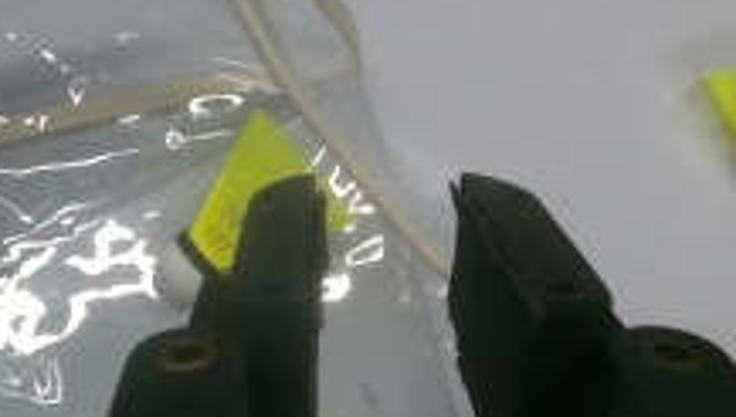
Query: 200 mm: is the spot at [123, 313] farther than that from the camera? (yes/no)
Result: Yes
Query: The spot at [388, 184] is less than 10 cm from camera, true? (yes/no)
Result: No
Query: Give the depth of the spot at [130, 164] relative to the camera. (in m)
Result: Approximately 0.317 m
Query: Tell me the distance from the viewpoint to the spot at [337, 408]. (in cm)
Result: Approximately 32.0 cm
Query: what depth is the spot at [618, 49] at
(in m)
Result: Approximately 0.421 m
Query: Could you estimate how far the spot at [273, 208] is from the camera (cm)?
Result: Approximately 9.8 cm
